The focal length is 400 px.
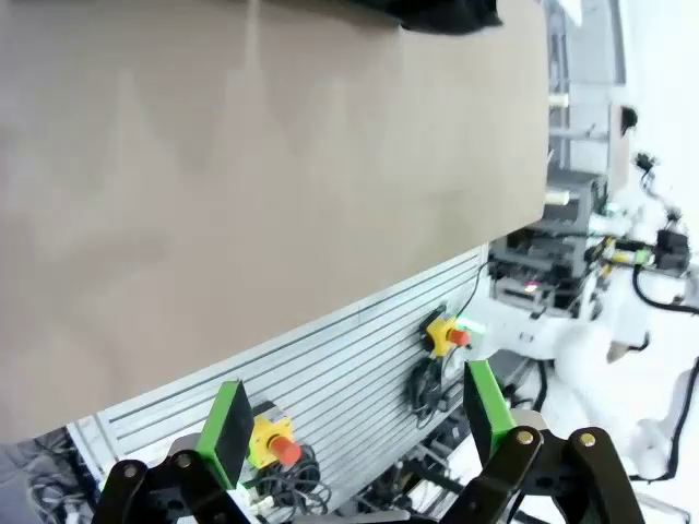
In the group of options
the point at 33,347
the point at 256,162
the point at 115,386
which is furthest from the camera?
the point at 256,162

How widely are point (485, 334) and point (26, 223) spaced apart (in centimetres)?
95.7

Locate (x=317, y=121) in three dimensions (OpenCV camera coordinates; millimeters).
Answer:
(-37, -155, 400)

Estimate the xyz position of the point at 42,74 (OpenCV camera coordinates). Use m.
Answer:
(-0.225, -0.141, 0.199)

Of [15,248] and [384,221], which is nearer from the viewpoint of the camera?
[15,248]

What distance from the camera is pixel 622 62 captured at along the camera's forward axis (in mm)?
3100

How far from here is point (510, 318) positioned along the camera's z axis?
933 millimetres

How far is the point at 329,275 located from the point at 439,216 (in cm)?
24.1

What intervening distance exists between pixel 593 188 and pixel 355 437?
2.299m

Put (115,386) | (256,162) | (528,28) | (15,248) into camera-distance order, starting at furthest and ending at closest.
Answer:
1. (528,28)
2. (256,162)
3. (115,386)
4. (15,248)

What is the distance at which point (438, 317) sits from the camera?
3.024ft

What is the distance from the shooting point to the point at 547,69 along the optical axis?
87.5 centimetres

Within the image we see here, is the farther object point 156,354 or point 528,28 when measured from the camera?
point 528,28

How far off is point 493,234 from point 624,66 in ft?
13.235

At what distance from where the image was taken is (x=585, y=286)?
2373mm

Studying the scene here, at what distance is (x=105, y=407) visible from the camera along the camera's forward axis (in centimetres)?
29.5

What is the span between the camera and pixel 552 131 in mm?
2297

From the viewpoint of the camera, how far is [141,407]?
0.462 metres

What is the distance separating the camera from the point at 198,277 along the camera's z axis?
0.344 metres

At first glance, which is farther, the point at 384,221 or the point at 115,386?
the point at 384,221

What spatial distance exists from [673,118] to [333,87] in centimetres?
429.4

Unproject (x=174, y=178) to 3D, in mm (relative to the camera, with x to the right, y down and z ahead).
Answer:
(-149, -75, 305)

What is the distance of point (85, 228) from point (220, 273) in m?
0.135
